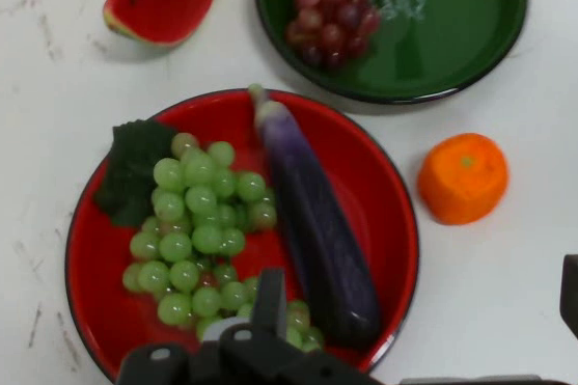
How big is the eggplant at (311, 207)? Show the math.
True size ~ 18.4 cm
Endpoints: (276, 101), (358, 347)
Apparent size = sqrt((358 - 276)**2 + (347 - 101)**2) = 259 px
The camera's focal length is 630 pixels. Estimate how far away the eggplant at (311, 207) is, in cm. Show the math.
Distance from the camera = focal length * true size / apparent size = 630 * 18.4 / 259 = 44.8 cm
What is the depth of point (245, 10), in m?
0.542
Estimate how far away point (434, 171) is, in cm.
43.6
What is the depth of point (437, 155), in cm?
44.0
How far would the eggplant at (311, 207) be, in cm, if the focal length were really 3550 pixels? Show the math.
Distance from the camera = focal length * true size / apparent size = 3550 * 18.4 / 259 = 252.2 cm
